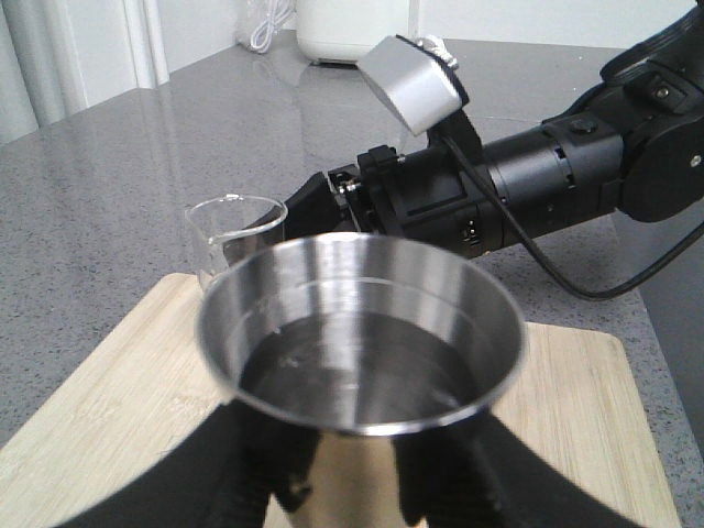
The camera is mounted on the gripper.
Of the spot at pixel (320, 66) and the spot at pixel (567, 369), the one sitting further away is the spot at pixel (320, 66).
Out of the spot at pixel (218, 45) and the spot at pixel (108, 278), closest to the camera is the spot at pixel (108, 278).
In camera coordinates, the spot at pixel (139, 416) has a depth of 25 centimetres.
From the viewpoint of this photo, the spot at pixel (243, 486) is 7 centimetres away.
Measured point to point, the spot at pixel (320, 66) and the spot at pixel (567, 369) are 81 centimetres apart.
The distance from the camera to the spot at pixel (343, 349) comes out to 12 centimetres.
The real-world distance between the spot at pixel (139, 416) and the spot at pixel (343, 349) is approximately 18 centimetres.
